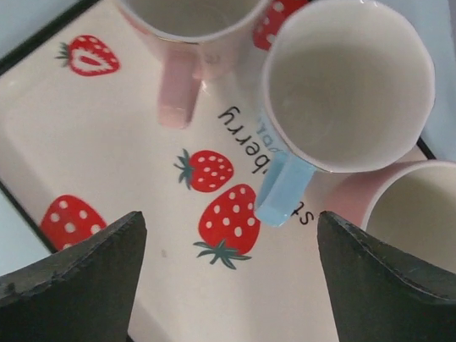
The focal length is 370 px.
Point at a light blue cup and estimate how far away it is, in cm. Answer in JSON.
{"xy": [347, 71], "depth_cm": 21.3}
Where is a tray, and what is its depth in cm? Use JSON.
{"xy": [71, 145], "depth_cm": 27.2}
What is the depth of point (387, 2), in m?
0.29
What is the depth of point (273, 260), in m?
0.28
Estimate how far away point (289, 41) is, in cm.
18.0
